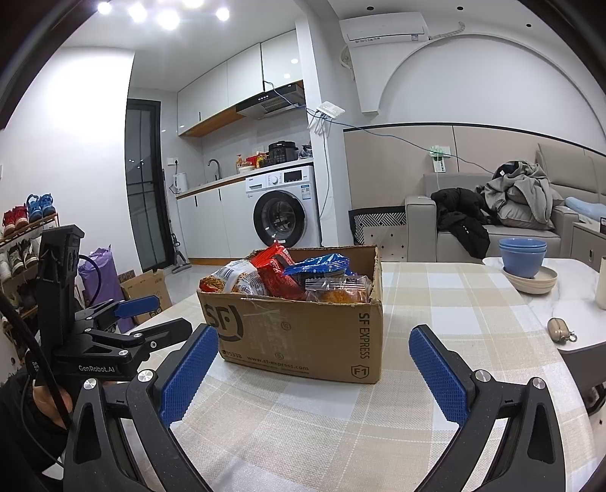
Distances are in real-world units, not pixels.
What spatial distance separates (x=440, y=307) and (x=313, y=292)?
0.838 feet

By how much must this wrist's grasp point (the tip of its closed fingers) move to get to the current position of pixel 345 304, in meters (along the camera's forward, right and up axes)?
(0.081, 0.027, -0.001)

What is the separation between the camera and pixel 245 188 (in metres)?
2.291

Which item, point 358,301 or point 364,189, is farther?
point 364,189

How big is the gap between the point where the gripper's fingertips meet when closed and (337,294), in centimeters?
10.6

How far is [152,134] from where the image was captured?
2315mm

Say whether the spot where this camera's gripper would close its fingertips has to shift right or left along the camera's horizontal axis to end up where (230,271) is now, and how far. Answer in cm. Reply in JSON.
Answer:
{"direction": "left", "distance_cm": 10.6}

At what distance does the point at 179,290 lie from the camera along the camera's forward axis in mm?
2104

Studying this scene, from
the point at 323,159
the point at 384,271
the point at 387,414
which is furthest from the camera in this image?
the point at 323,159

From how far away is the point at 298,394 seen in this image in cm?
24.4

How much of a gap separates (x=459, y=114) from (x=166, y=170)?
3.808 metres

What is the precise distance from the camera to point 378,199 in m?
2.536

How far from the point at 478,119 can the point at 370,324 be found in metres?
2.981

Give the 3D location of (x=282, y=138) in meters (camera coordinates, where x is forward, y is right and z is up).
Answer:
(2.556, -0.385, 1.520)

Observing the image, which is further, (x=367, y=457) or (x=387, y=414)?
(x=387, y=414)

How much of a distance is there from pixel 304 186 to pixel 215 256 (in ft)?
4.915

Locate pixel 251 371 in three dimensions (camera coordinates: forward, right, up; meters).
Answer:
(0.286, -0.086, -0.149)

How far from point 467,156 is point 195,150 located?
373.1 cm

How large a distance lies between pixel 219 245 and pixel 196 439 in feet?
9.050

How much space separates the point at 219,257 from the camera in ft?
9.056

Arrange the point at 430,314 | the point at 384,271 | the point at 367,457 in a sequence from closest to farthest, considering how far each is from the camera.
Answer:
1. the point at 367,457
2. the point at 430,314
3. the point at 384,271

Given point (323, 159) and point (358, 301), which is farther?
point (323, 159)

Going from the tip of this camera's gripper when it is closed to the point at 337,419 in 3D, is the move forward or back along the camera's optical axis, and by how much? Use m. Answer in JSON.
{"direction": "forward", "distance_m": 0.069}

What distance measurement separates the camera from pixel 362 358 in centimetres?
22.6

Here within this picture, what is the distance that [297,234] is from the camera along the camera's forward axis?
2.165 metres

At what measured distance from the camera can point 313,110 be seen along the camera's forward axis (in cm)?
179.8

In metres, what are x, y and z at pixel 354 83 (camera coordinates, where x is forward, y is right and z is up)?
(2.393, 0.533, 2.383)
